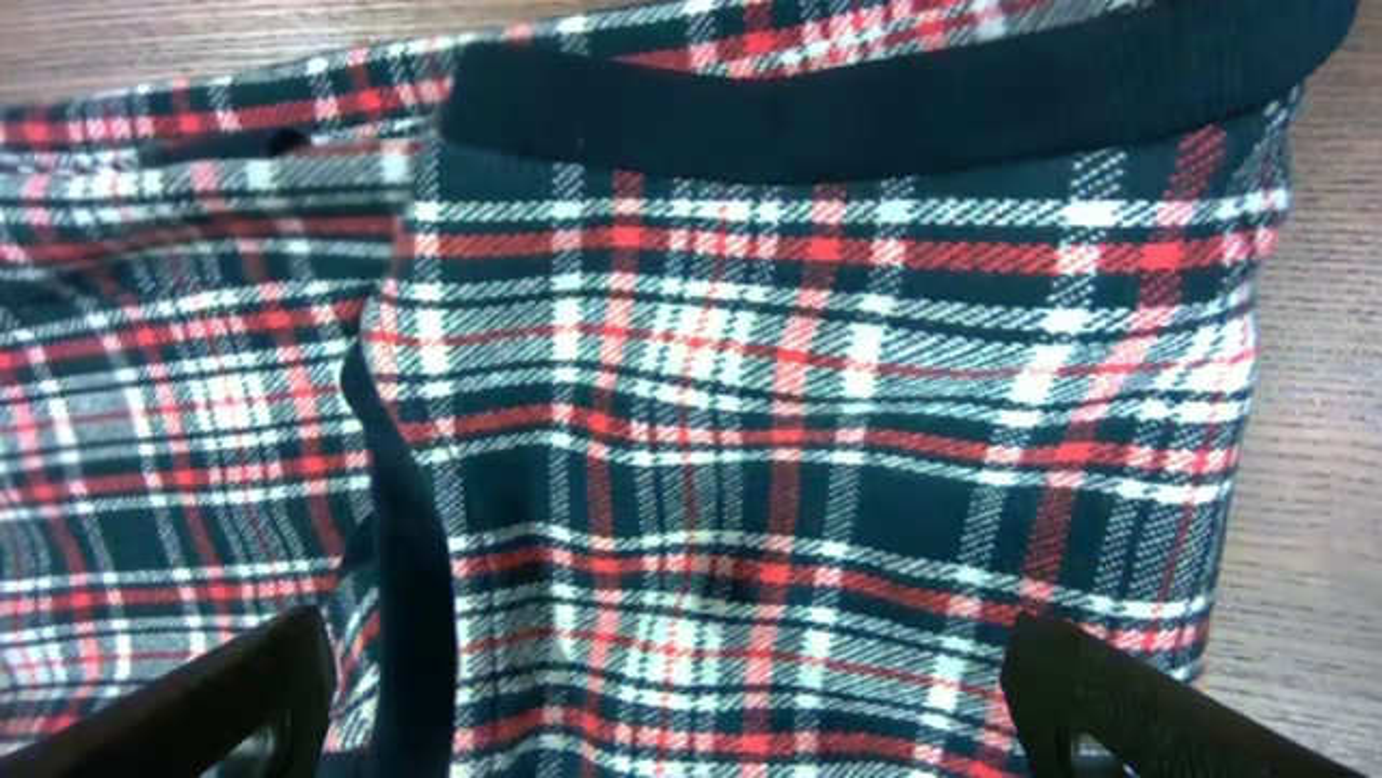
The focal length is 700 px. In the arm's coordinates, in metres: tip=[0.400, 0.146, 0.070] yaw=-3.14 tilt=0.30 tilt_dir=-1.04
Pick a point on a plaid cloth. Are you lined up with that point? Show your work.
Plaid cloth: at (808, 422)
Where the gripper would land: (702, 579)
Error right in the image: about 0.016 m
Error up in the image: about 0.028 m
Image right, in the arm's axes = (cos(yaw), sin(yaw)) = (cos(-3.14), sin(-3.14)) = (-1.000, -0.002)
Image up, in the arm's axes = (-sin(yaw), cos(yaw)) = (0.002, -1.000)
Move = error right * image right + error up * image up = 0.016 * (-1.000, -0.002) + 0.028 * (0.002, -1.000) = (-0.016, -0.028) m
New position = tip + move = (0.400, 0.146) + (-0.016, -0.028) = (0.384, 0.118) m
Distance to move = sqrt((-0.016)^2 + (-0.028)^2) = 0.032 m
Lined up (within 0.02 m)? 0.032 >= 0.02, so no
